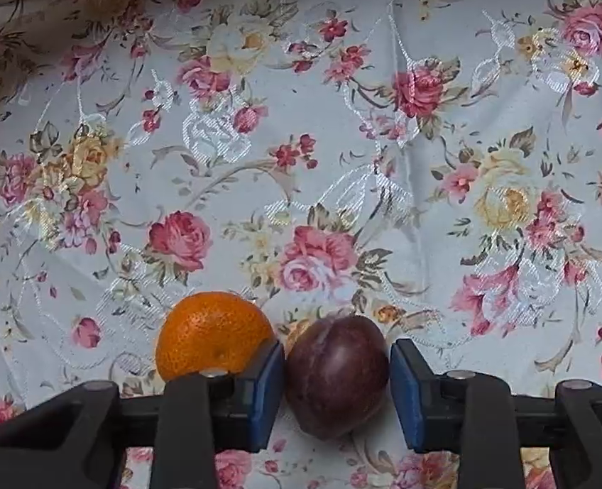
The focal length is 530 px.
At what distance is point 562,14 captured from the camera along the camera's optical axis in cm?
18.7

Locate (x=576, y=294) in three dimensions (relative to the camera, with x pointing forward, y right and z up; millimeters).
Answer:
(166, 95, -18)

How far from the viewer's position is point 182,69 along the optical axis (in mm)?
214

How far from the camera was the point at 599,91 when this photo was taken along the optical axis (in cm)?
17.6

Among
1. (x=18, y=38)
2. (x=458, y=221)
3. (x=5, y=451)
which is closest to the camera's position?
(x=5, y=451)

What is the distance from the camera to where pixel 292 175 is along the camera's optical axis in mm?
195

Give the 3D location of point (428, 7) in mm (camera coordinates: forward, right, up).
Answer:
(199, 52, 98)

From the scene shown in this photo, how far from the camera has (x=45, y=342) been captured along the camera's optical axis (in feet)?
0.665

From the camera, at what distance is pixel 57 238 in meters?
0.210

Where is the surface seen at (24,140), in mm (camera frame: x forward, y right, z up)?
(225, -133, 48)

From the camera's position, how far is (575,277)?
0.168 meters

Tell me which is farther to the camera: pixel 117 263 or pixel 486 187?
pixel 117 263

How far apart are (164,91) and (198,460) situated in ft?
0.588

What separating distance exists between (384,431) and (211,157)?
0.120m

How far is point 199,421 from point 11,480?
0.104 feet

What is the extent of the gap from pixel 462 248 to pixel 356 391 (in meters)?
0.065

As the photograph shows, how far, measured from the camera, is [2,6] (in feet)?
0.670

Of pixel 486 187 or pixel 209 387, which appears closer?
pixel 209 387

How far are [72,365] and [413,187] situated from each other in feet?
0.495

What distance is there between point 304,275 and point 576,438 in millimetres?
125

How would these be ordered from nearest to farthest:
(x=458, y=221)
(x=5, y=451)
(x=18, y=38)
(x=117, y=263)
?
1. (x=5, y=451)
2. (x=458, y=221)
3. (x=117, y=263)
4. (x=18, y=38)

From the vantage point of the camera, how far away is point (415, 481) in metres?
0.165

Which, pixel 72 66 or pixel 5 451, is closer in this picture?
pixel 5 451
